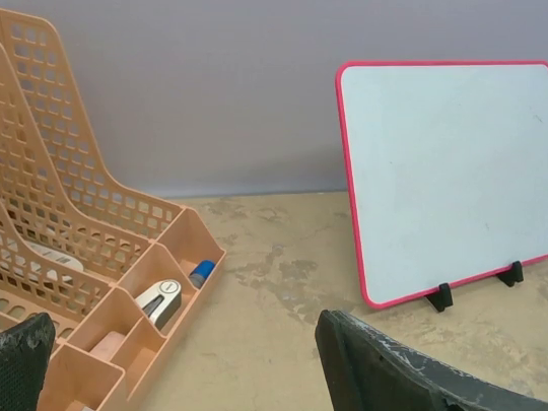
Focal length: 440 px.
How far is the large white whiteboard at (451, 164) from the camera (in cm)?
58.5
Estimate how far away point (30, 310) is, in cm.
50.1
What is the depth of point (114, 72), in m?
0.596
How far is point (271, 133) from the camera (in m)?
0.717
